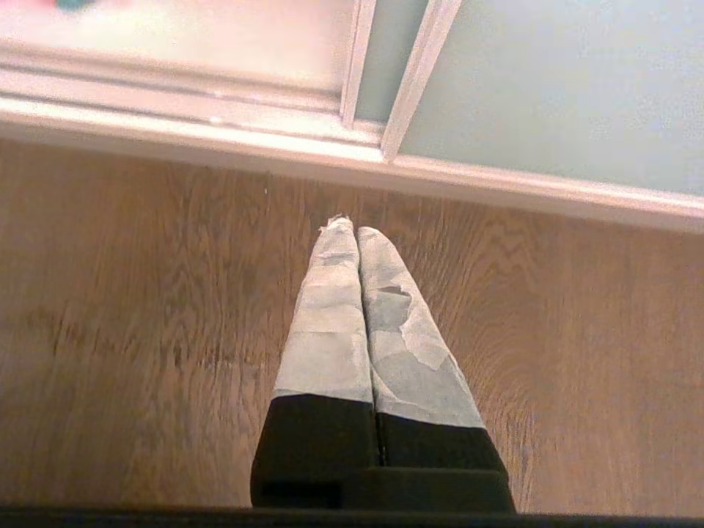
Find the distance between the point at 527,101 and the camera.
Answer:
~19.8 in
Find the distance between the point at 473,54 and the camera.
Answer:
~17.2 in
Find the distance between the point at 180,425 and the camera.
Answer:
~24.0 in
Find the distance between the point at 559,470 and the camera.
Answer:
~26.4 in
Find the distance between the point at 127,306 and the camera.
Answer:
~25.0 in
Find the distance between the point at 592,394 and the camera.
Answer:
~27.6 in
